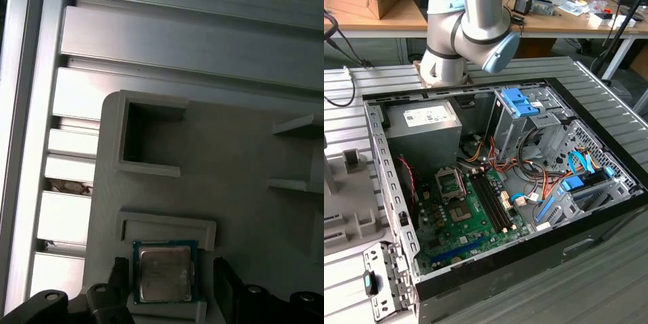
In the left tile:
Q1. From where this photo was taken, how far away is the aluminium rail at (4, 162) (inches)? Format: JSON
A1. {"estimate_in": 6.5}

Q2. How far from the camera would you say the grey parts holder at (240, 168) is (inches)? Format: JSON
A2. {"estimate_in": 6.6}

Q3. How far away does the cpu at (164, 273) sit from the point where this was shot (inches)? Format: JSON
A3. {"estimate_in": 6.0}

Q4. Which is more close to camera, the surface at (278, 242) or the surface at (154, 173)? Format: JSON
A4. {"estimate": "surface at (154, 173)"}

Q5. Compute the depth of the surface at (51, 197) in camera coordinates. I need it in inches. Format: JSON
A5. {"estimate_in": 6.7}

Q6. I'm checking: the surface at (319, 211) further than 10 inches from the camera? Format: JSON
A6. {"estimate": false}

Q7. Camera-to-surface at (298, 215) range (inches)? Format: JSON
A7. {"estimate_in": 6.7}

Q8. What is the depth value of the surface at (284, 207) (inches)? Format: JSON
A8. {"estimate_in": 6.7}

